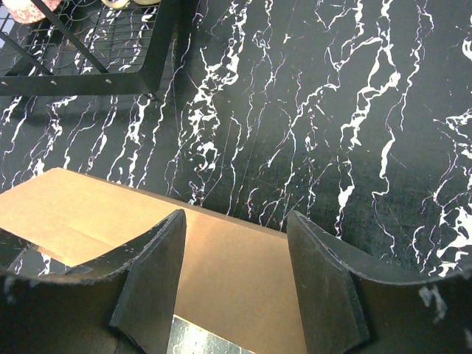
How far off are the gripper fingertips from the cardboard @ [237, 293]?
roughly 1.6 in
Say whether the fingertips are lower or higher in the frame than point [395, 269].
higher
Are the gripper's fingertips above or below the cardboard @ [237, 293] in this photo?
above
